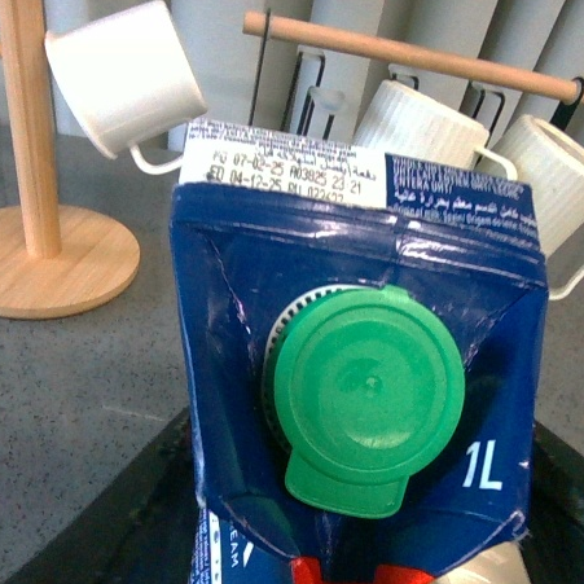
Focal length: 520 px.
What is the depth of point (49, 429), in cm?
25.8
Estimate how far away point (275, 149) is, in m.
0.084
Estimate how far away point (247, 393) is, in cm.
7.4
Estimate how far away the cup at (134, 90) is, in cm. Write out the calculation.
Actual size ~ 6.6 cm
Endpoints: (75, 115), (190, 68)
Size in pixels = sqrt((190 - 75)**2 + (115 - 68)**2) = 124 px
Depth = focal length * actual size / size in pixels = 520 * 6.6 / 124 = 27.7 cm
